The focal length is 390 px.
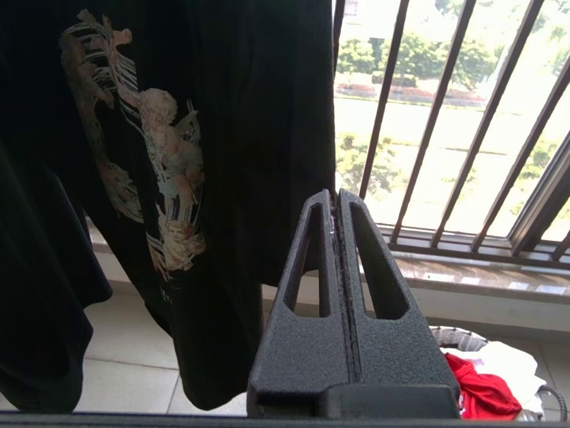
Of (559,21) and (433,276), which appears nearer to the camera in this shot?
(559,21)

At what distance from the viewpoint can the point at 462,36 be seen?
31.56 inches

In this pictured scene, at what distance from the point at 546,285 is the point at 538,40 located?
29.80 inches

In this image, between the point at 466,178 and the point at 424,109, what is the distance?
0.874 feet

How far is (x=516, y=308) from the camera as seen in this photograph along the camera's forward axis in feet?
4.02

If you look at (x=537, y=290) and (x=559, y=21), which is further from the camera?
(x=537, y=290)

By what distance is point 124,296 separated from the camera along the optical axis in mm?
1426

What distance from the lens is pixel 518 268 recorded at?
1.21m

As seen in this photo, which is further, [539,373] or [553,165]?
[539,373]

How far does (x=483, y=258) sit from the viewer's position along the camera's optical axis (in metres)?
1.20

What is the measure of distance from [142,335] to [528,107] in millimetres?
1332

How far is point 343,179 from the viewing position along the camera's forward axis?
3.669 feet

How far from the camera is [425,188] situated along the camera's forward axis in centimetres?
111.4

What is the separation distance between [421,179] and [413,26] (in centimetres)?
42.6

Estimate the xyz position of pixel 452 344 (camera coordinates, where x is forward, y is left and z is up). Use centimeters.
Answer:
(99.1, -43.8, -34.2)

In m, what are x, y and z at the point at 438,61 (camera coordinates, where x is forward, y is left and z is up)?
(0.855, -0.344, 0.341)

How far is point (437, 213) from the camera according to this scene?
117.5cm
